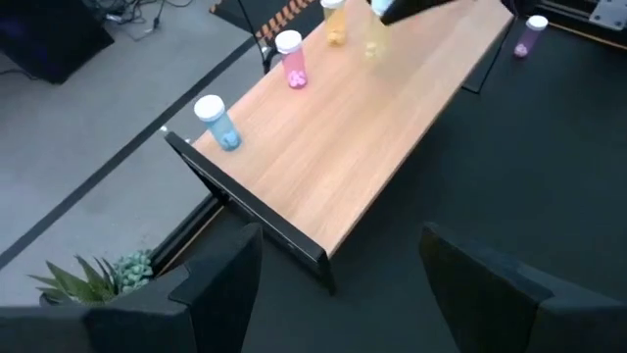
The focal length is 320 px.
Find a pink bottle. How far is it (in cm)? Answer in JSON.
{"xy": [288, 40], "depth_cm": 31.9}
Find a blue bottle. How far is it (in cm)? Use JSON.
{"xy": [210, 111], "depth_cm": 29.0}
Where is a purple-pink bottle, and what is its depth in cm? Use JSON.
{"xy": [536, 24], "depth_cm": 48.7}
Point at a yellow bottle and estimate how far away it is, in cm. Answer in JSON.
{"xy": [331, 23], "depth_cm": 36.9}
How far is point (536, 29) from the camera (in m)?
0.49
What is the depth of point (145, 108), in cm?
176.7
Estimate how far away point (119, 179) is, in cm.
156.5
